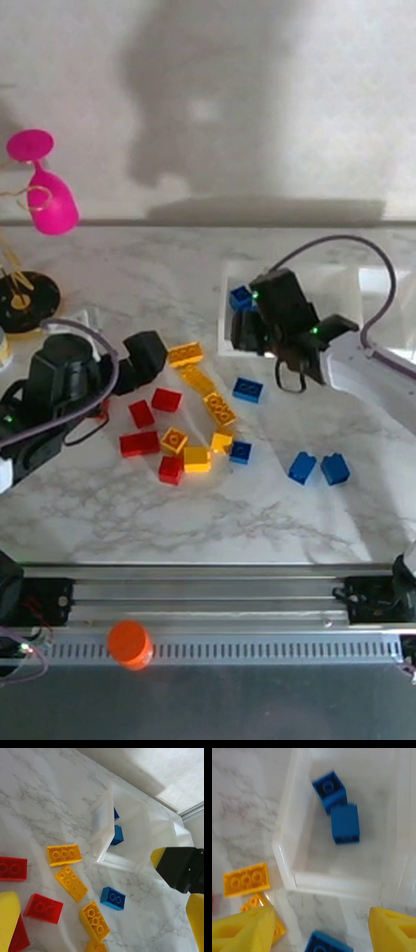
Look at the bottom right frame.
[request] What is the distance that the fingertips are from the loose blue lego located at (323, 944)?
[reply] roughly 11.1 cm
